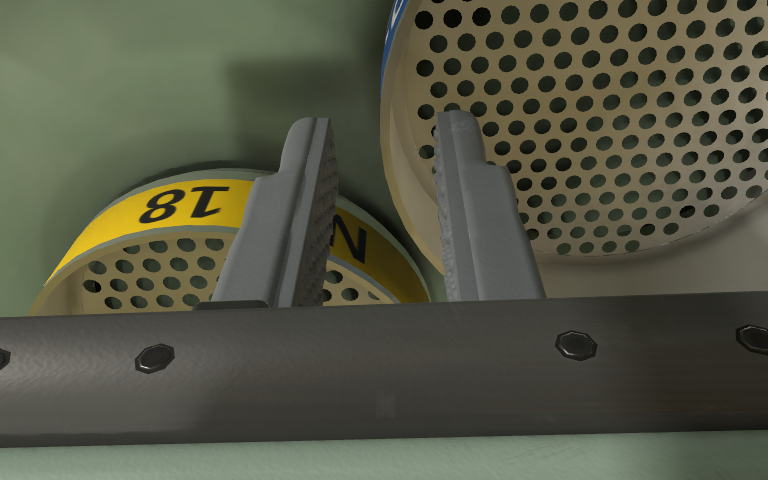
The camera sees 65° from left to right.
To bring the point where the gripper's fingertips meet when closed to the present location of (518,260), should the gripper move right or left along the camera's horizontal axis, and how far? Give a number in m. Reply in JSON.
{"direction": "right", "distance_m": 0.023}

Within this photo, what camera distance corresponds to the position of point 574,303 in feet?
0.252

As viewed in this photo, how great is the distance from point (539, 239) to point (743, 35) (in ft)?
0.293

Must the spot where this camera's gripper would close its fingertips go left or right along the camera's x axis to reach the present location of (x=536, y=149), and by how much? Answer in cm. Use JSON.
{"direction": "right", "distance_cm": 5.0}

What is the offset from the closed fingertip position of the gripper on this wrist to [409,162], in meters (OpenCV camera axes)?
(0.008, -0.002, 0.043)

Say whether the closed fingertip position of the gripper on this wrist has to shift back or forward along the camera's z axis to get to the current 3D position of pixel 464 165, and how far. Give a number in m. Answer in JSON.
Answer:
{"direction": "back", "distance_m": 0.032}

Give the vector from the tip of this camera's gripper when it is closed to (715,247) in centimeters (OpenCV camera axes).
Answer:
(11.8, 2.7, 5.5)

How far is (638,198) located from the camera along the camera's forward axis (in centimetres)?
21.3

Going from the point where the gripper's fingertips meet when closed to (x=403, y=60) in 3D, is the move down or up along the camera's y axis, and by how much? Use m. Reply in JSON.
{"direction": "up", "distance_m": 0.030}

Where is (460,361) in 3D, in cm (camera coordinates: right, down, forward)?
(0.9, 1.4, 7.0)

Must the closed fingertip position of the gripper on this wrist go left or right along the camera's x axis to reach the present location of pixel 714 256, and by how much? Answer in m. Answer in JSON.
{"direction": "right", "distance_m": 0.116}

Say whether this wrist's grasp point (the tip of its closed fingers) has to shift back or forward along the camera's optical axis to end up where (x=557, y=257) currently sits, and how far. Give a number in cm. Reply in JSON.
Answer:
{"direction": "forward", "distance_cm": 6.6}

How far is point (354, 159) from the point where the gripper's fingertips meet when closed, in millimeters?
59

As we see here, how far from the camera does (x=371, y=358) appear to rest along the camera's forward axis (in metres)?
0.072

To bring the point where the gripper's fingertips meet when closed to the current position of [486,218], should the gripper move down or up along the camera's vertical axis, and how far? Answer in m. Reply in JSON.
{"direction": "down", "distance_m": 0.021}

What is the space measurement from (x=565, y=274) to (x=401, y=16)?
0.121 metres

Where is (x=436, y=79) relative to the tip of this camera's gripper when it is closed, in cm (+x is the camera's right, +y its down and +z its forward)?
(1.6, -2.5, 2.6)

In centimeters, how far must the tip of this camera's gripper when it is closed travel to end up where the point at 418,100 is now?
3.7

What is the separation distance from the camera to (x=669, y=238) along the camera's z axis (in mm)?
223

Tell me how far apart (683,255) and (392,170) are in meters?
0.122
